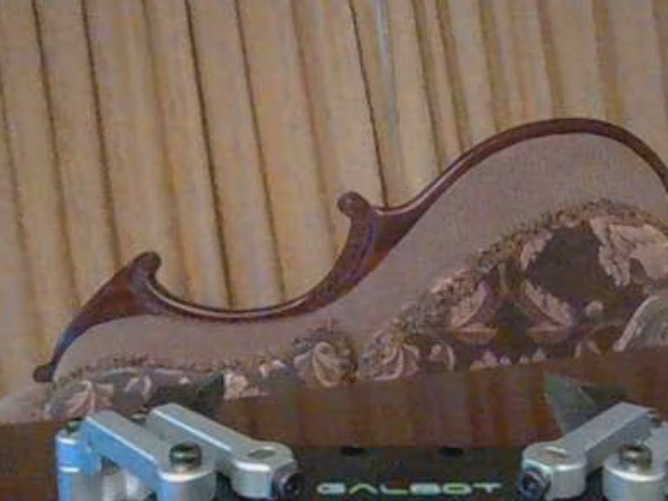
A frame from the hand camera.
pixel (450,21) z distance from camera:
2.2 m
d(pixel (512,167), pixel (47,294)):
1.6 m
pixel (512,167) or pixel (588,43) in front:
pixel (512,167)
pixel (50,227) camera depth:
2.3 m
